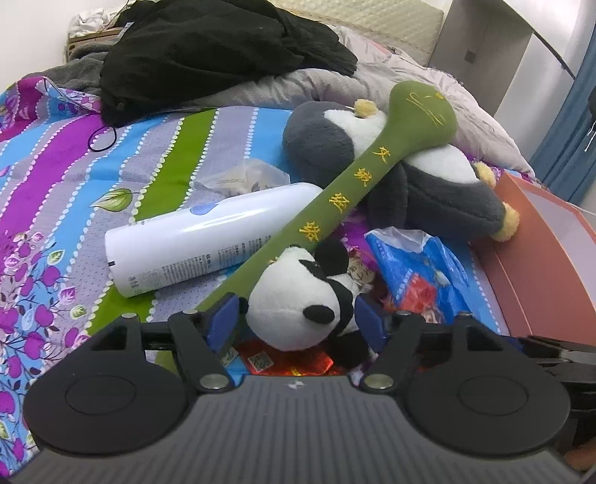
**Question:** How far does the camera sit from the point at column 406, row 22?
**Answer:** Approximately 134.3cm

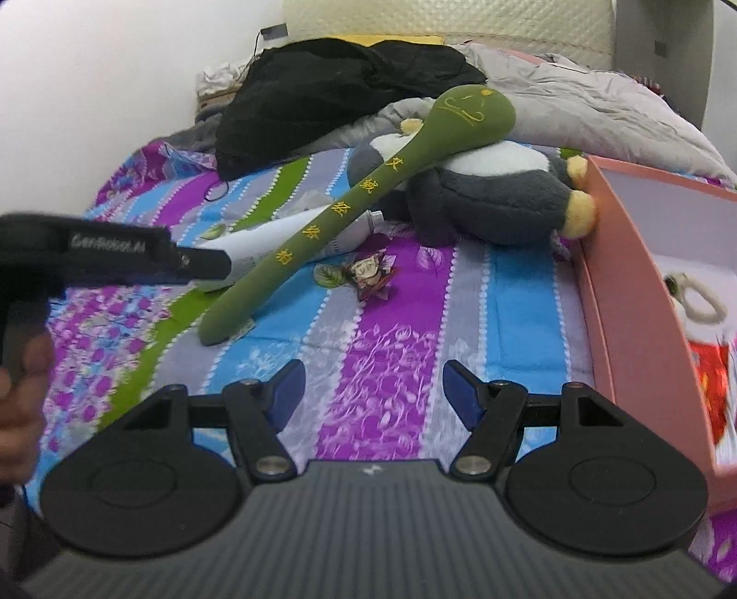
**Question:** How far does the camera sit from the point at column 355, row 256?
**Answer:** Approximately 39.3cm

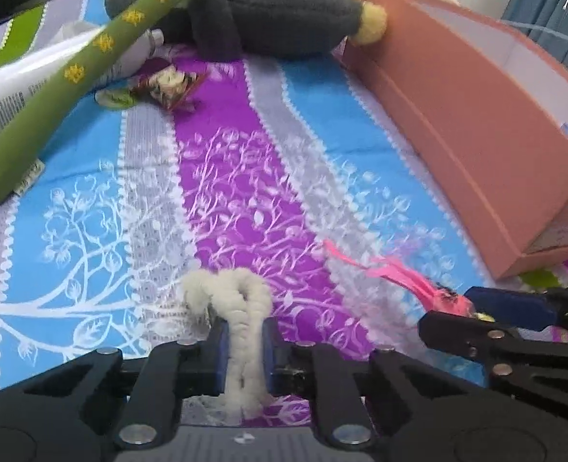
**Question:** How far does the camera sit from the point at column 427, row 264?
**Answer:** Approximately 23.8cm

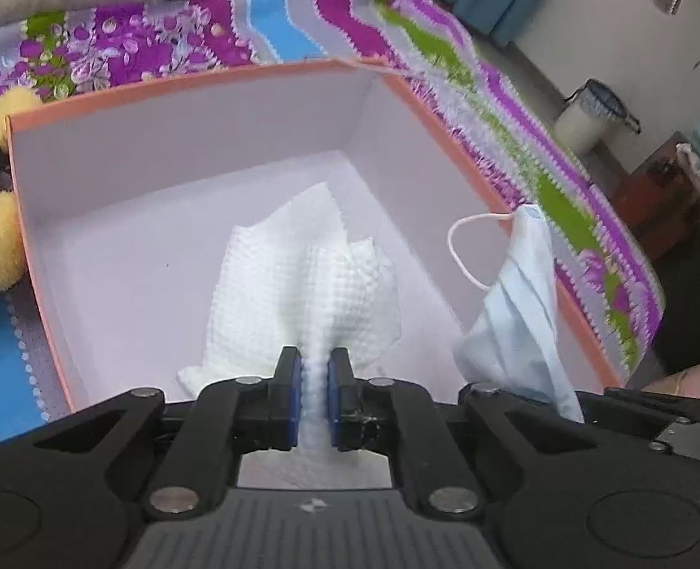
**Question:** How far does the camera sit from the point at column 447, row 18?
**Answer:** Approximately 72.8cm

